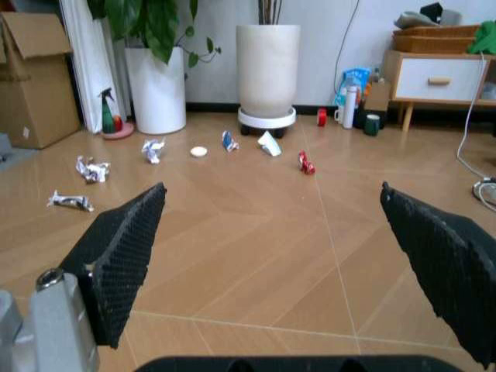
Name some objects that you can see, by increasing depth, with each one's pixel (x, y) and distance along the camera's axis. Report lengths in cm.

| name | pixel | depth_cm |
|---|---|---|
| silver candy wrapper | [80, 202] | 98.2 |
| silver candy wrapper | [92, 172] | 117.7 |
| red candy wrapper | [304, 165] | 123.8 |
| silver candy wrapper | [152, 149] | 133.6 |
| white round lid | [197, 151] | 142.2 |
| cardboard box | [38, 109] | 144.0 |
| white plant pot | [267, 56] | 144.0 |
| blue candy wrapper | [229, 143] | 147.7 |
| wooden cabinet | [414, 78] | 159.0 |
| white plant pot | [157, 87] | 159.0 |
| green spray bottle | [108, 122] | 161.0 |
| dark green cup | [371, 127] | 163.9 |
| cardboard box | [377, 99] | 168.1 |
| white bottle | [351, 91] | 171.0 |
| red tape roll | [322, 116] | 177.9 |

